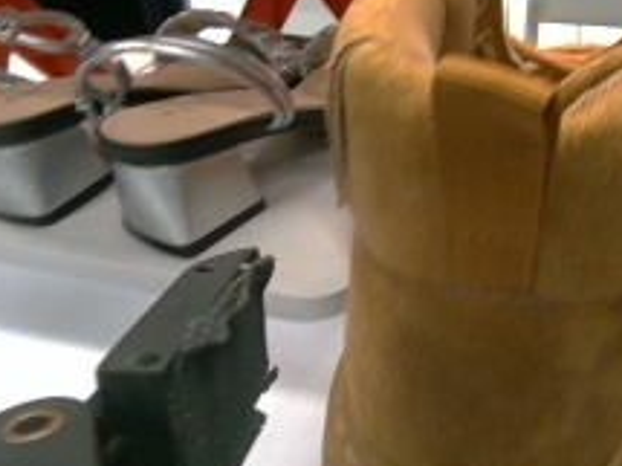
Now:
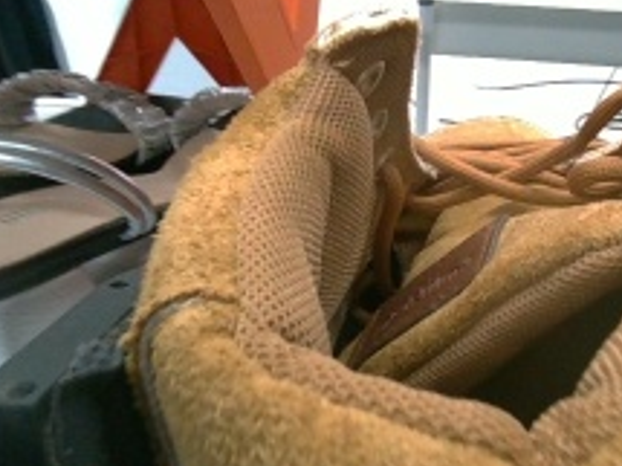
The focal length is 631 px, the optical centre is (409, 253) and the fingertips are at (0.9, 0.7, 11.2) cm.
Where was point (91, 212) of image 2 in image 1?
[244, 107]
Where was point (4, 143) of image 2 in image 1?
[188, 43]
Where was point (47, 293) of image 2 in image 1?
[212, 164]
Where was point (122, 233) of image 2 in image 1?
[269, 124]
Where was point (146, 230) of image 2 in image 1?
[286, 124]
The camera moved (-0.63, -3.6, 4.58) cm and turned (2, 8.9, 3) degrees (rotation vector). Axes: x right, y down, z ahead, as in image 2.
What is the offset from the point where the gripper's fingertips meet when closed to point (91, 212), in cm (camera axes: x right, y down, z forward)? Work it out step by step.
Same point in image 1: (244, 107)
Lens distortion: small
Corrected for the turn = (244, 107) rotated by (-2, -8.9, -3) degrees = (128, 134)
Shift in y = 134 − 212 = -78 px
Pixels from centre = 134 − 253 = -119 px
Depth = (focal length × move down − pixels from centre × move ahead) ÷ shift = (631 × (-3.6) − (-119) × 4.58) ÷ (-78) = (-2271.6 − (-545.02)) ÷ (-78) = -1726.58 ÷ (-78) = 22.1 cm
Right of the camera = (x − centre x) × depth ÷ focal length = (91 − 409) × 22.1 ÷ 631 = -11.1 cm
Down from the camera = (y − centre y) × depth ÷ focal length = (212 − 253) × 22.1 ÷ 631 = -1.4 cm
Offset = (right, down, depth) − fingertips = (-11.1, -1.4, 22.1) − (0.9, 0.7, 11.2) = (-12.0, -2.1, 10.9) cm
Would closing now pinch that exact spot? no
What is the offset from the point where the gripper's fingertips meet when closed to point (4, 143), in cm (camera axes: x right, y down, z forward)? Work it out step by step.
Same point in image 1: (188, 43)
Lens distortion: small
Corrected for the turn = (188, 43) rotated by (-2, -8.9, -3) degrees = (63, 68)
Shift in y = 68 − 143 = -75 px
Pixels from centre = 68 − 253 = -185 px
Depth = (focal length × move down − pixels from centre × move ahead) ÷ shift = (631 × (-3.6) − (-185) × 4.58) ÷ (-75) = (-2271.6 − (-847.3)) ÷ (-75) = -1424.3 ÷ (-75) = 19.0 cm
Right of the camera ≈ -12.4 cm
Down from the camera ≈ -3.3 cm
Offset = (right, down, depth) − fingertips = (-12.4, -3.3, 19.0) − (0.9, 0.7, 11.2) = (-13.3, -4.0, 7.8) cm
Would closing now pinch that exact spot? no
